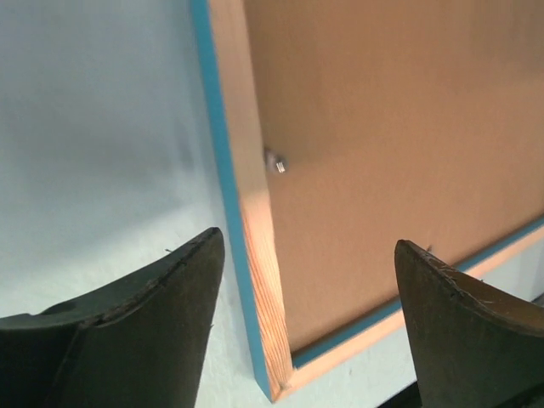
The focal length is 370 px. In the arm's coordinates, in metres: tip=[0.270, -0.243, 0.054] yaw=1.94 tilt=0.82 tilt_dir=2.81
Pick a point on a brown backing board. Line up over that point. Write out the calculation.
Brown backing board: at (410, 87)
Spot straight below the gripper: (272, 228)
Offset right in the image ≈ 0.100 m
Offset up in the image ≈ 0.065 m
Image right, in the arm's axes = (cos(yaw), sin(yaw)) = (cos(1.94), sin(1.94)) = (-0.361, 0.933)
Image up, in the arm's axes = (-sin(yaw), cos(yaw)) = (-0.933, -0.361)
Move = offset right × image right + offset up × image up = 0.100 × (-0.361, 0.933) + 0.065 × (-0.933, -0.361) = (-0.097, 0.070) m
New position = tip + move = (0.270, -0.243) + (-0.097, 0.070) = (0.173, -0.173) m
Length of the move = √((-0.097)² + 0.070²) = 0.120 m
Lined up before moving (within 0.02 m)? 0.120 ≥ 0.02, so no
